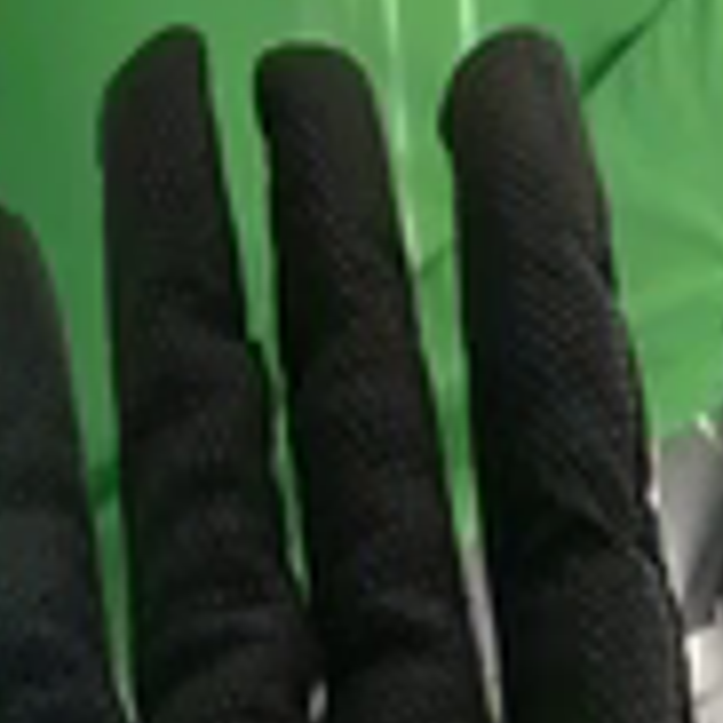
> From the camera, how far is pixel column 687, row 146?
Roughly 1.74 m.
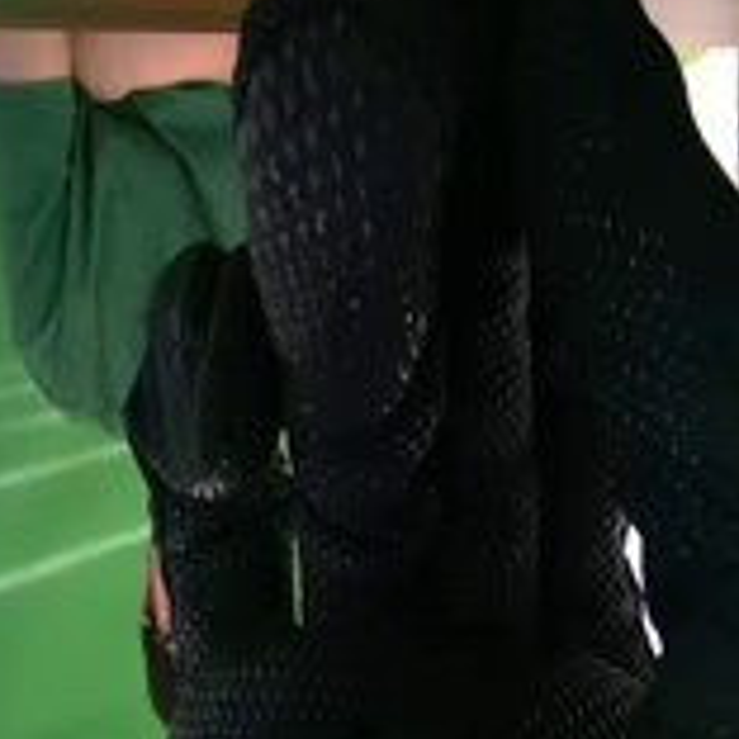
> From the camera, how far is pixel column 40, row 49?
Roughly 0.63 m.
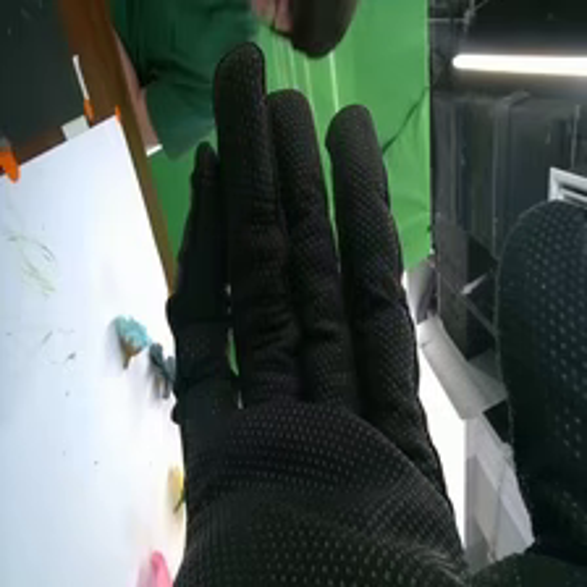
> From the camera, how far is pixel column 556, row 116?
Roughly 2.01 m.
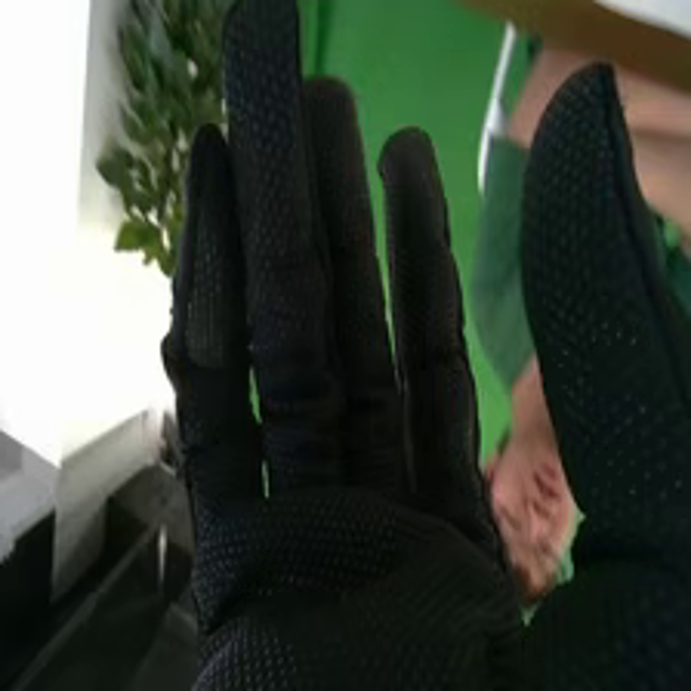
> From the camera, how far is pixel column 186, row 572?
Roughly 3.19 m.
